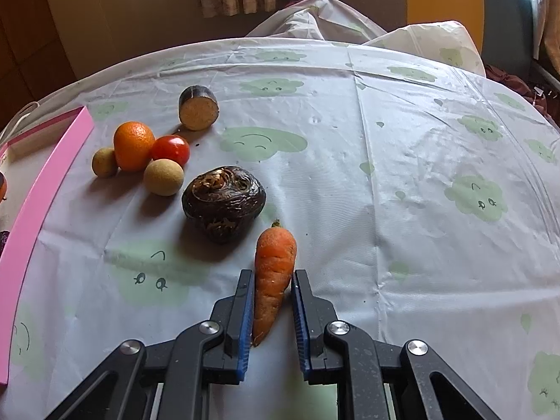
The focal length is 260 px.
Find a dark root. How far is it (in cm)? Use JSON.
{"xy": [224, 208], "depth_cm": 13.2}
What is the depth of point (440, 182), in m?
0.160
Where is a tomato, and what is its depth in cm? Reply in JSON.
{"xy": [171, 149], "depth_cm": 17.5}
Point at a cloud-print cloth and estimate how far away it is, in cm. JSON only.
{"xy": [421, 178], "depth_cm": 16.4}
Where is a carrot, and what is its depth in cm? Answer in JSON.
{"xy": [274, 275], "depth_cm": 11.7}
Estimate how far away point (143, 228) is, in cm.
15.5
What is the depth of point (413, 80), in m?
0.261
